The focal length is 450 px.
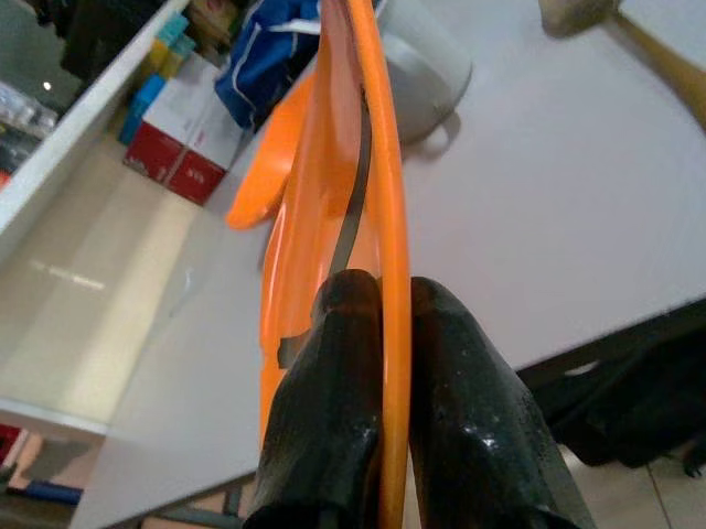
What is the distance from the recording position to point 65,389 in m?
0.733

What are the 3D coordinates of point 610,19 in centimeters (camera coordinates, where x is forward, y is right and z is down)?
(20.7, 11.9, -11.1)

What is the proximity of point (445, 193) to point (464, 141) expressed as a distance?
0.113 feet

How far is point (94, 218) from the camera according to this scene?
87.1cm

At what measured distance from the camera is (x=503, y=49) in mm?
268

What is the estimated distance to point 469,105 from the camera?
27.6 centimetres

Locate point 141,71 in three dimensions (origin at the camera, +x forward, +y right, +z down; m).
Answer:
(0.912, -0.433, -0.384)

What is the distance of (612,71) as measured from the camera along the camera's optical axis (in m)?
0.190

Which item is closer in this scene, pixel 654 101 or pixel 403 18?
pixel 654 101

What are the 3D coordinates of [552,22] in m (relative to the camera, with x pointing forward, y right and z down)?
(0.240, 0.107, -0.127)

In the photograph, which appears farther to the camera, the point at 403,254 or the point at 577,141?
the point at 577,141

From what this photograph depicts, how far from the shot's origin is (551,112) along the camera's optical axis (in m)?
0.210

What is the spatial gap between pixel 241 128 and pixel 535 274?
0.884 meters

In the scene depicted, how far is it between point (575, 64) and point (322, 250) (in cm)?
15.5

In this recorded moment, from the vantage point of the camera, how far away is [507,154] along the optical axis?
225mm

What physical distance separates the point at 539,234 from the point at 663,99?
64mm

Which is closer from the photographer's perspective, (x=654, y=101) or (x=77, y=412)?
(x=654, y=101)

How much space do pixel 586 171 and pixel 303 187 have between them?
0.113 meters

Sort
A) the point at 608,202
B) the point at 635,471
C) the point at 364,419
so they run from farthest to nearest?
the point at 635,471, the point at 608,202, the point at 364,419

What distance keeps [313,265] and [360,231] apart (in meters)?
0.049

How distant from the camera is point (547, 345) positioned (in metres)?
0.159

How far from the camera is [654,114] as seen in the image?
0.538 feet

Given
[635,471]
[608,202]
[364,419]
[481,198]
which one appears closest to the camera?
[364,419]
